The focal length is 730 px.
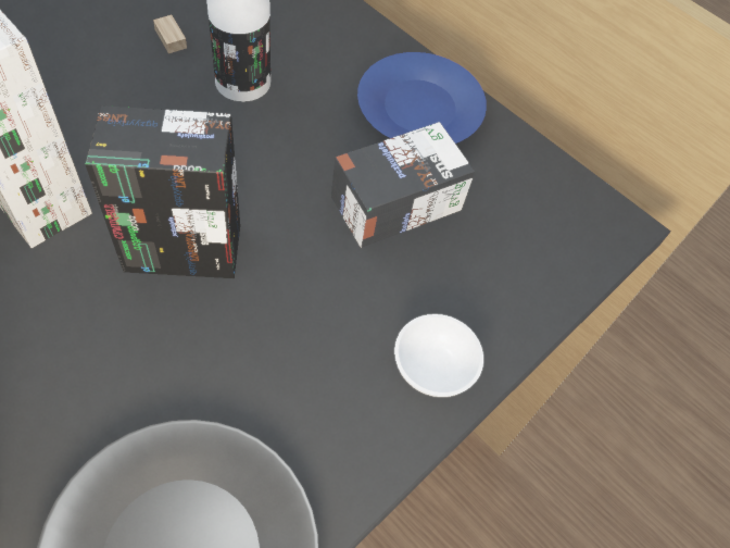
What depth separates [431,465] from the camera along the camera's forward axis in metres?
0.633

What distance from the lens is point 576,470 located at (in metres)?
1.611

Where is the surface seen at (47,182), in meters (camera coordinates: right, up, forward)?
(-0.289, 0.083, 0.656)

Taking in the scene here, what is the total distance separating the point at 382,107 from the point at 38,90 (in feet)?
1.258

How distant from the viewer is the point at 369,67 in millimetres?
850

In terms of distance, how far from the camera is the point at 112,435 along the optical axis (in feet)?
2.026

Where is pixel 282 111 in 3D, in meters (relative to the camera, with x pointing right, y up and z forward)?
(-0.093, 0.183, 0.825)

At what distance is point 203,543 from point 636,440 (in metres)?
1.316

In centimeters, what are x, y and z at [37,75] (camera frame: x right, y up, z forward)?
(-25.8, 15.6, 56.8)

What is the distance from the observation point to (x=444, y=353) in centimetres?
68.4

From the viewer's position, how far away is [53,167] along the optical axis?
0.649m

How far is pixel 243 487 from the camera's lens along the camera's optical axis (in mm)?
599

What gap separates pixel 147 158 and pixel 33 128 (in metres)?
0.115

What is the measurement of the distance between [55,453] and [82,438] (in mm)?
23

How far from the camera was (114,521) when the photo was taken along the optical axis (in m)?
0.578

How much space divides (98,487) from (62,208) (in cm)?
27.1

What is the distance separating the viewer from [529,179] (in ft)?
2.650
